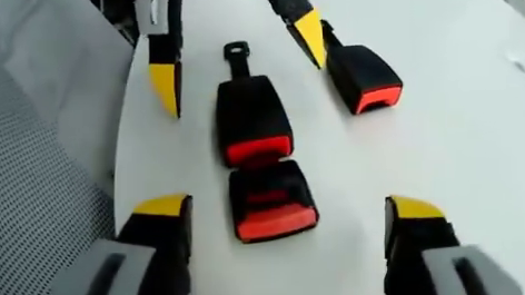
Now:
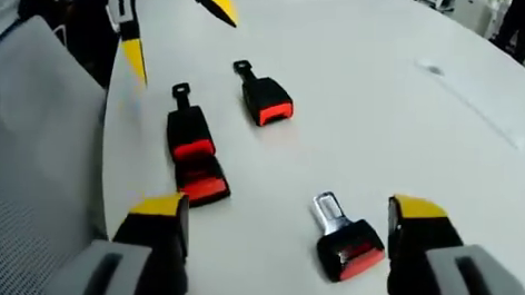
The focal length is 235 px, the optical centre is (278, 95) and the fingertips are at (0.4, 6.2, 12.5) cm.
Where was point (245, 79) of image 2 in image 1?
[329, 45]
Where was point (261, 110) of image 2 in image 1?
[363, 94]
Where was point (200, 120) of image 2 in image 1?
[271, 99]
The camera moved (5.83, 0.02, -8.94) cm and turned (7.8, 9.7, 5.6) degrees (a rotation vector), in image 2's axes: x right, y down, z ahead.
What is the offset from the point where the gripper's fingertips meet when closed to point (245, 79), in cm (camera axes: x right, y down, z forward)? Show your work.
Match in image 1: (329, 45)
Lens distortion: small
With the camera's turn undone = (329, 45) rotated by (-7.8, -9.7, -5.6) degrees = (284, 76)
Shift in x = 284 − 245 = 39 px
Pixels from centre = 284 − 278 = 6 px
Depth = (focal length × move right − pixels from centre × move ahead) / shift = (235 × 5.83 − 6 × (-8.94)) / 39 = (1370.05 − (-53.64)) / 39 = 1423.69 / 39 = 36.5 cm
Right of the camera = (x − centre x) × depth / focal length = (245 − 278) × 36.5 / 235 = -5.1 cm
Down from the camera = (y − centre y) × depth / focal length = (79 − 95) × 36.5 / 235 = -2.5 cm
From the fingertips = (right, down, depth) − fingertips = (-5.1, -2.5, 36.5) − (0.4, 6.2, 12.5) = (-5.5, -8.7, 24.0) cm
Between the fingers? no
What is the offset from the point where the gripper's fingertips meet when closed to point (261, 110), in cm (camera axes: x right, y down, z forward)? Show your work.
Match in image 1: (363, 94)
Lens distortion: small
With the camera's turn undone = (363, 94) rotated by (-7.8, -9.7, -5.6) degrees = (322, 119)
Shift in x = 322 − 261 = 61 px
Pixels from centre = 322 − 278 = 44 px
Depth = (focal length × move right − pixels from centre × move ahead) / shift = (235 × 5.83 − 44 × (-8.94)) / 61 = (1370.05 − (-393.36)) / 61 = 1763.41 / 61 = 28.9 cm
Right of the camera = (x − centre x) × depth / focal length = (261 − 278) × 28.9 / 235 = -2.1 cm
Down from the camera = (y − centre y) × depth / focal length = (110 − 95) × 28.9 / 235 = 1.8 cm
From the fingertips = (right, down, depth) − fingertips = (-2.1, 1.8, 28.9) − (0.4, 6.2, 12.5) = (-2.5, -4.4, 16.4) cm
Between the fingers? no
